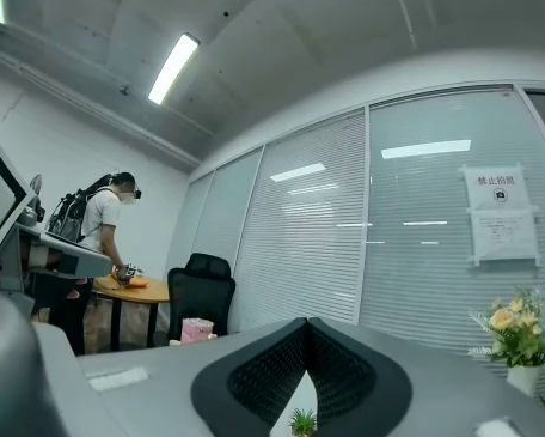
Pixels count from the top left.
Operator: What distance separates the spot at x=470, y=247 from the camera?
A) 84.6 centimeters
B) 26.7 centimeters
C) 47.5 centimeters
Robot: C
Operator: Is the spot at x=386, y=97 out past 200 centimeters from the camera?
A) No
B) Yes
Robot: A
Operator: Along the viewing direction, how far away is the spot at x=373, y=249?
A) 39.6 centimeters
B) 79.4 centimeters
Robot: B
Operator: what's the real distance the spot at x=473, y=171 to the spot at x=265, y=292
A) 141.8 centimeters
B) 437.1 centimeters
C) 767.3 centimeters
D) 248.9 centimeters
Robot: A
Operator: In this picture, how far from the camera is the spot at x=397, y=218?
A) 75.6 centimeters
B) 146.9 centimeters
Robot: A
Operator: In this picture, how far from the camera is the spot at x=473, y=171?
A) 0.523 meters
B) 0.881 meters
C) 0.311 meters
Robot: A
